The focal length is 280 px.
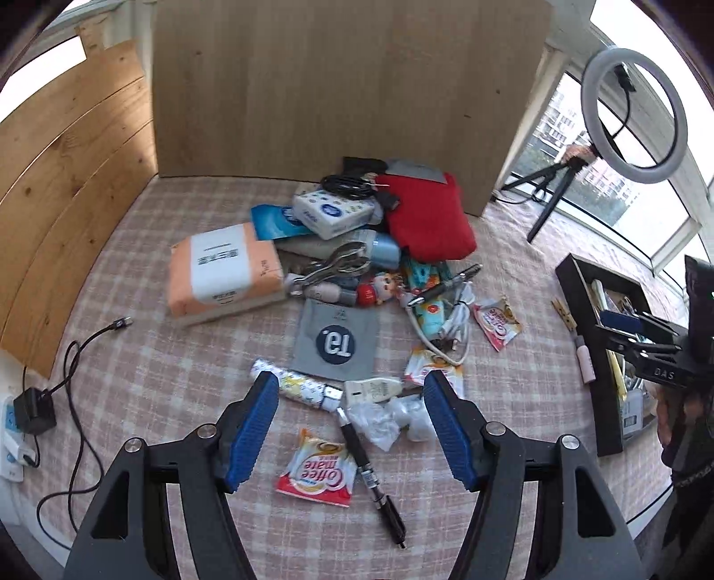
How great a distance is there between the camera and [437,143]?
320mm

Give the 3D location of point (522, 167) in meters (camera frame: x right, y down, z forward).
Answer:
(0.375, -0.299, 0.467)

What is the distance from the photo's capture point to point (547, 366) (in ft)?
0.93

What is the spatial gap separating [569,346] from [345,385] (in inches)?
12.98

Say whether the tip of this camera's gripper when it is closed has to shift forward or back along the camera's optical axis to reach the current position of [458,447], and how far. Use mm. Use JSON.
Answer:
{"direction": "back", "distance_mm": 59}

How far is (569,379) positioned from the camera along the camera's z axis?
0.907ft

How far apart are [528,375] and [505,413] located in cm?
6.2

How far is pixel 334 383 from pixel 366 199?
19.3 cm

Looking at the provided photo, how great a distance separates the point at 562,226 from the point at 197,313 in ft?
2.27

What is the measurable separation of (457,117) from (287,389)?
15.12 inches

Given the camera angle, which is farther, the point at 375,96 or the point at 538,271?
the point at 538,271

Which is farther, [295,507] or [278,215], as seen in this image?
[278,215]

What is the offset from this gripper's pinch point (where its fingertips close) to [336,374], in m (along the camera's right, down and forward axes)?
(-0.014, 0.030, 0.110)

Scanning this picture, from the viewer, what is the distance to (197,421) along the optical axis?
0.650 ft

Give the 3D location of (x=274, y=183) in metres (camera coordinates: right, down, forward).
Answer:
(-0.115, -0.176, 0.365)

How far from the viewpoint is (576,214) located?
0.50 m

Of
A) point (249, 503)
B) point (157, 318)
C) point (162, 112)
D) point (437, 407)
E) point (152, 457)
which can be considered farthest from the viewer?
point (162, 112)

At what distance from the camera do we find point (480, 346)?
28.1cm

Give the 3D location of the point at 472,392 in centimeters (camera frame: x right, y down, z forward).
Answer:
(12.4, 9.3, 25.2)

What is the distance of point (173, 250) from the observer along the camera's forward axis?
0.23 meters

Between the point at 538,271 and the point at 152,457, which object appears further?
the point at 538,271

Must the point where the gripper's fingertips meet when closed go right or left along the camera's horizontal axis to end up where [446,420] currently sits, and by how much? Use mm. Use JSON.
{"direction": "right", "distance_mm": 33}

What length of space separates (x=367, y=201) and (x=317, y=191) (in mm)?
56

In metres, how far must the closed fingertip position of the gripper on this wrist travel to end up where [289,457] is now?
0.13

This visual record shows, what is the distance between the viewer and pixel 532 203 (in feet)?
1.58

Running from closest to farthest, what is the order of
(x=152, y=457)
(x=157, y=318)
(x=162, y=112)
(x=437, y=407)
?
(x=152, y=457) < (x=437, y=407) < (x=157, y=318) < (x=162, y=112)

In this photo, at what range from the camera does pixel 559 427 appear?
0.24m
